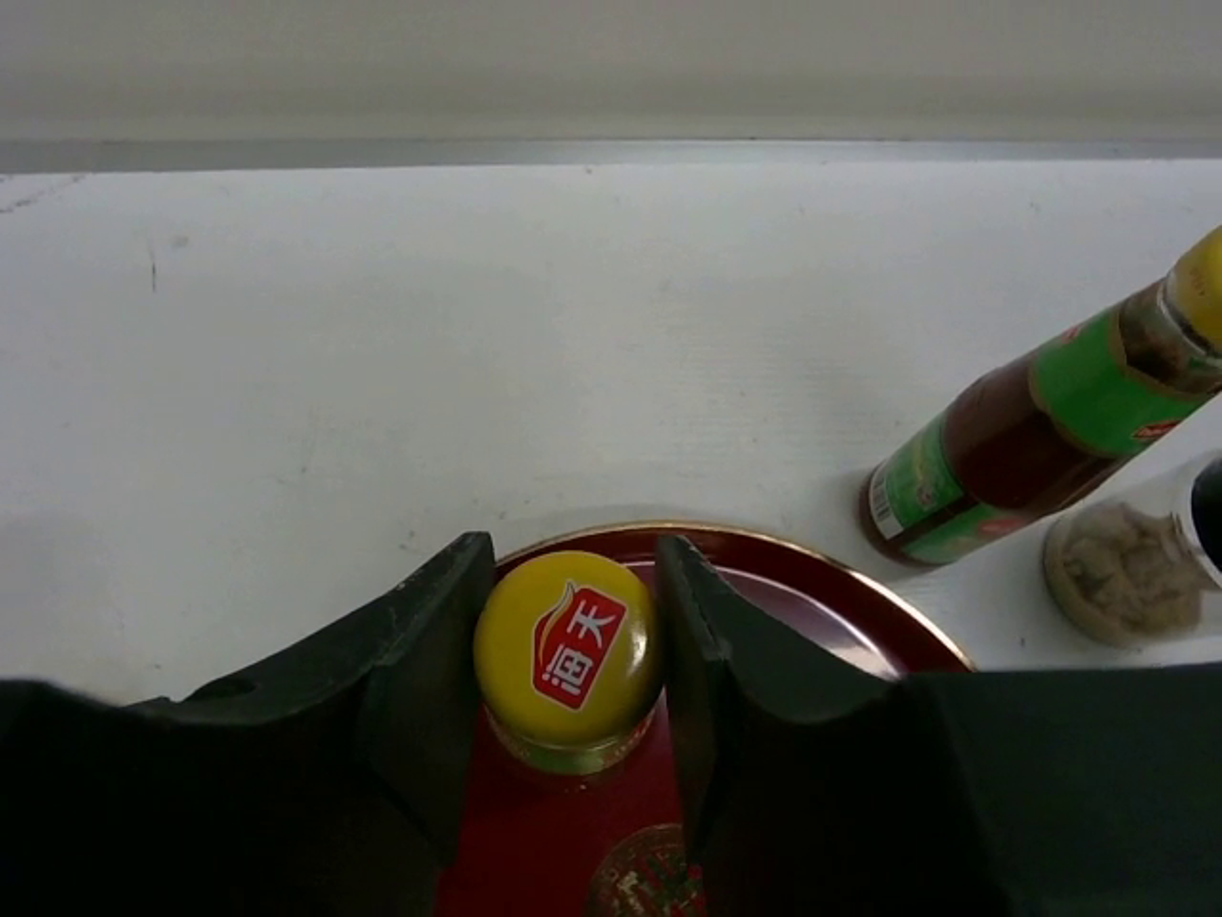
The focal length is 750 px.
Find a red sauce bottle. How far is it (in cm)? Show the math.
Position in the image: (1054, 421)
Edge pixels: (1027, 355), (1105, 478)
Size in pixels = sqrt((1105 - 1027)^2 + (478 - 355)^2) = 146 px
True size: about 4.4 cm
Depth = focal length * true size / size in pixels = 750 * 4.4 / 146 = 22.6 cm
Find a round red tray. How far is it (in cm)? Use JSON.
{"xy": [537, 841], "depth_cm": 28.5}
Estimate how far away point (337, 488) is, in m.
0.332
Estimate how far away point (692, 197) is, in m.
0.402
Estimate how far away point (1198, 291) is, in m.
0.173
